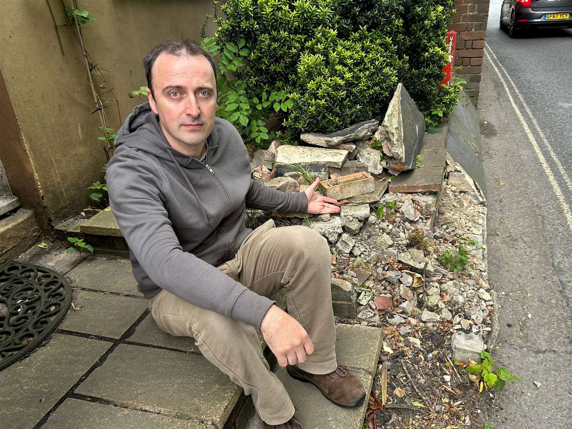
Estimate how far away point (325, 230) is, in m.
3.30
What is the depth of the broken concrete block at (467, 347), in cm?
268.2
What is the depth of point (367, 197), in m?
3.70
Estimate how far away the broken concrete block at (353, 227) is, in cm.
342.6
